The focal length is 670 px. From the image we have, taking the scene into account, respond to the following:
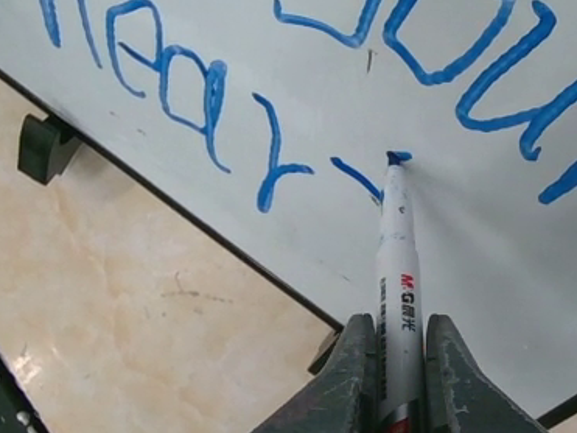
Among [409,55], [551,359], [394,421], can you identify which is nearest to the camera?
[394,421]

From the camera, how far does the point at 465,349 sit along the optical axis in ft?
0.361

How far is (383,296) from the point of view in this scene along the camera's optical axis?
14.4cm

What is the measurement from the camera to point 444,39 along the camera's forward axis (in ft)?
0.486

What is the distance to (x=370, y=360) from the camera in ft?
0.356

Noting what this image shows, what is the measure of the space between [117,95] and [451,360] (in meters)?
0.183

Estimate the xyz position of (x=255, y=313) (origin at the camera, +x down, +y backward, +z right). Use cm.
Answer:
(4.3, -30.3, -1.3)

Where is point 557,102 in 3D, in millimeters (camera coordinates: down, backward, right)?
(-25, -138, 58)

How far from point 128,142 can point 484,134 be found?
0.155 metres

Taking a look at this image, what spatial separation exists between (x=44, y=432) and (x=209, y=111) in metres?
0.191

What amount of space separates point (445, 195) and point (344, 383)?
0.093 metres

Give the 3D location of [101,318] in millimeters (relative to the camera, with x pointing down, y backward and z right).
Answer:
(46, -322, -81)

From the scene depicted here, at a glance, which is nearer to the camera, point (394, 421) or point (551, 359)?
point (394, 421)

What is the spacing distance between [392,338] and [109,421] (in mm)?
238

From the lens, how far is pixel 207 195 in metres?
0.260

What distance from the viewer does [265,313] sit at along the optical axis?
0.302 m

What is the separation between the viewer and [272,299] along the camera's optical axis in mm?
301

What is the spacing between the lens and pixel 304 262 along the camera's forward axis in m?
0.248

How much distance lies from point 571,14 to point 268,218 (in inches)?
5.56

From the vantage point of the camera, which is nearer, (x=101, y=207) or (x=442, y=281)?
(x=442, y=281)

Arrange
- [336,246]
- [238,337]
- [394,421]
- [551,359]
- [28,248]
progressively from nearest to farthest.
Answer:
[394,421], [551,359], [336,246], [238,337], [28,248]

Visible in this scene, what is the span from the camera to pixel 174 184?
0.888ft

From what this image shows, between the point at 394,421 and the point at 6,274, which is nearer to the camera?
the point at 394,421
